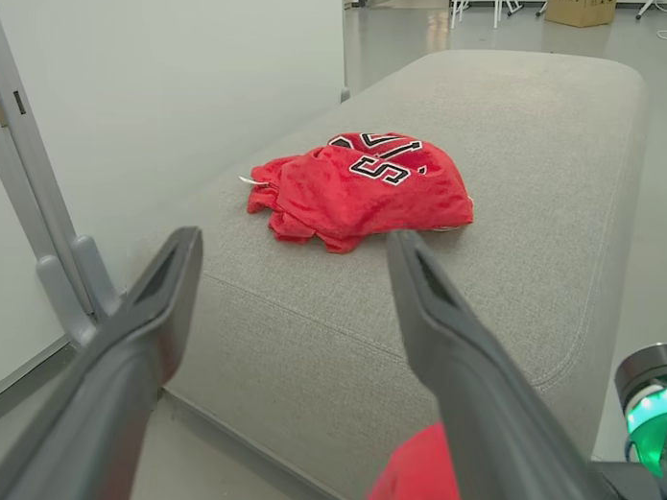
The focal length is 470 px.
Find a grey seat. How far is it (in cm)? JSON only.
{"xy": [295, 373], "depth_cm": 46.8}
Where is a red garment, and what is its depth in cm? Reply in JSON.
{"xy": [376, 183], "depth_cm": 48.2}
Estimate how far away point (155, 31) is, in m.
0.856
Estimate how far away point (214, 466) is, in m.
0.680
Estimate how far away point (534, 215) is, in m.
0.523
